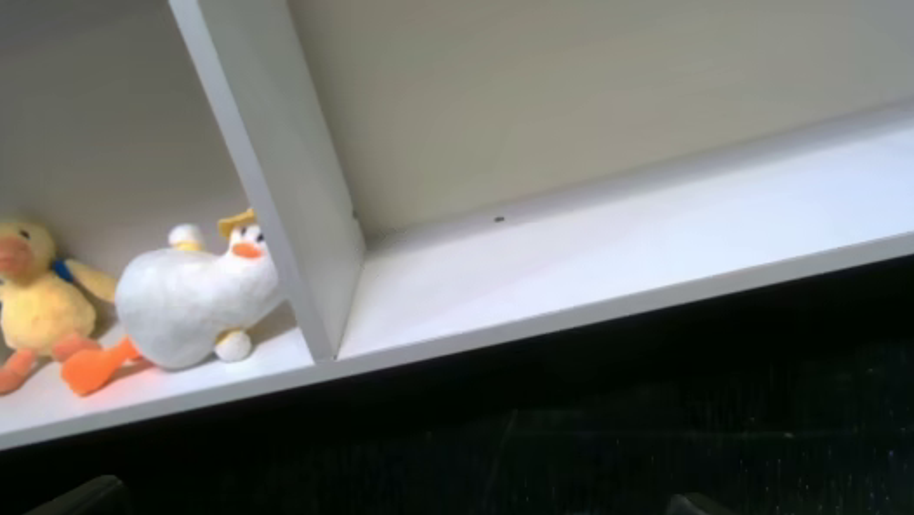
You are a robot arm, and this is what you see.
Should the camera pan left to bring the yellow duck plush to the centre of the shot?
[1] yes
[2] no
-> 1
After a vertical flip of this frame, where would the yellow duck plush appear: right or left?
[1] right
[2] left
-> 2
